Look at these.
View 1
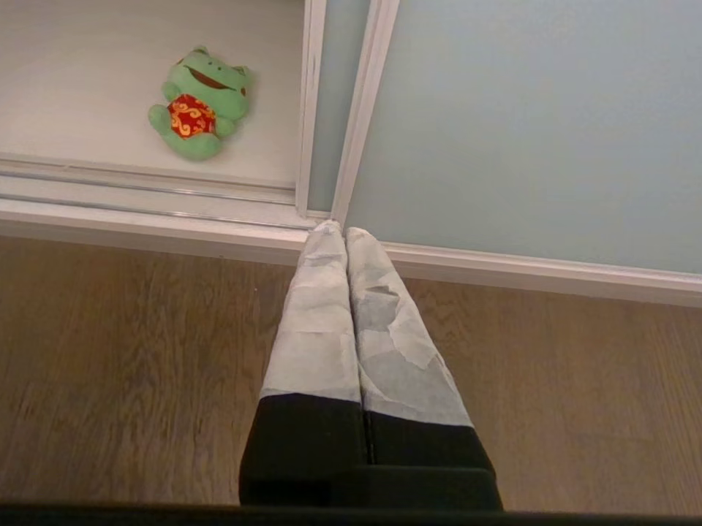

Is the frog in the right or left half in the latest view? Left
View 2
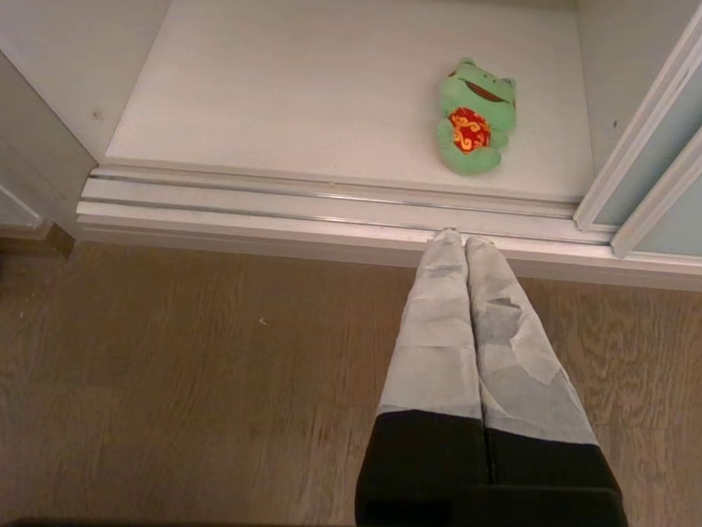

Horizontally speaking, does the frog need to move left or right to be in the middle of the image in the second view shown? Left
